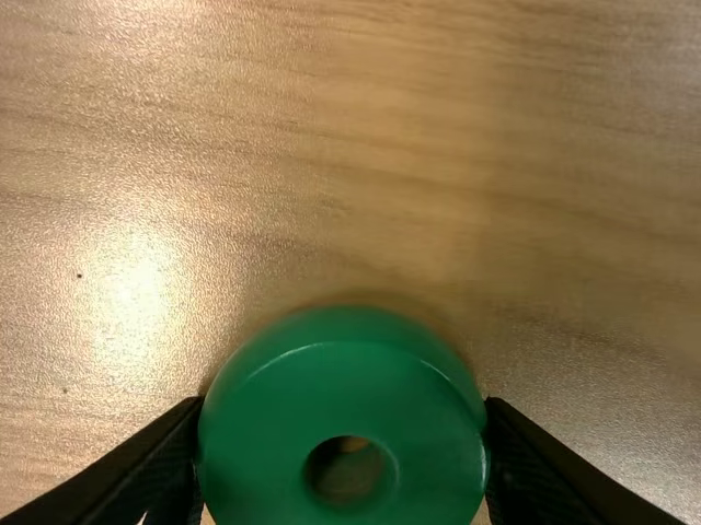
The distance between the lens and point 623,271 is 9.4 centimetres.
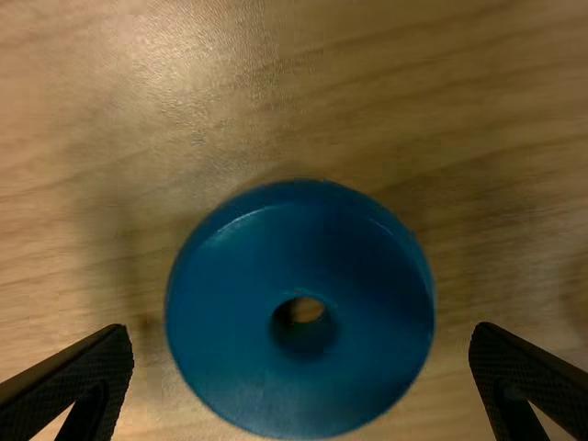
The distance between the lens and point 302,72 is 8.8 centimetres.
